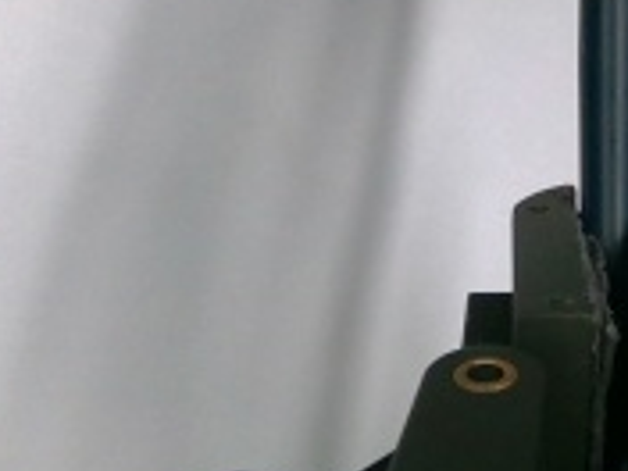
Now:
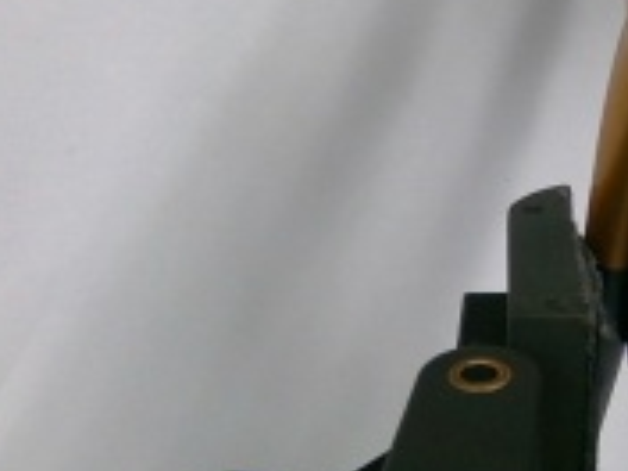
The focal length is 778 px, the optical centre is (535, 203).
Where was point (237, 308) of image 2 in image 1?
[39, 244]
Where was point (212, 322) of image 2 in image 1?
[12, 265]
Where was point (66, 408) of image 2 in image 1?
out of view
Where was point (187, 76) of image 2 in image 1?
out of view
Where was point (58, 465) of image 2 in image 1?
out of view
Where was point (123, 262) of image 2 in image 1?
out of view
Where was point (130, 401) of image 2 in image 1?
out of view
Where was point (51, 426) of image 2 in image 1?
out of view
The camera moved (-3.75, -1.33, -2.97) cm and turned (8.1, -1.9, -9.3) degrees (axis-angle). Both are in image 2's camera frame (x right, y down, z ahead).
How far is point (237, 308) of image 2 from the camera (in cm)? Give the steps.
Match in image 1: (39, 244)
Lens distortion: small
Without the rotation = (39, 244) rotated by (-8.1, 1.9, 9.3) degrees = (61, 275)
Shift in x = 61 - 237 = -176 px
Pixels from centre = 61 - 535 = -474 px
Depth = (focal length × move right - pixels from centre × move ahead) / shift = (778 × (-3.75) - (-474) × (-2.97)) / (-176) = (-2917.5 - 1407.78) / (-176) = -4325.28 / (-176) = 24.6 cm
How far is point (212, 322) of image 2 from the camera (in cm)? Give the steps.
Match in image 1: (12, 265)
Lens distortion: small
Without the rotation = (12, 265) rotated by (-8.1, 1.9, 9.3) degrees = (30, 291)
Shift in x = 30 - 212 = -182 px
Pixels from centre = 30 - 535 = -505 px
Depth = (focal length × move right - pixels from centre × move ahead) / shift = (778 × (-3.75) - (-505) × (-2.97)) / (-182) = (-2917.5 - 1499.85) / (-182) = -4417.35 / (-182) = 24.3 cm
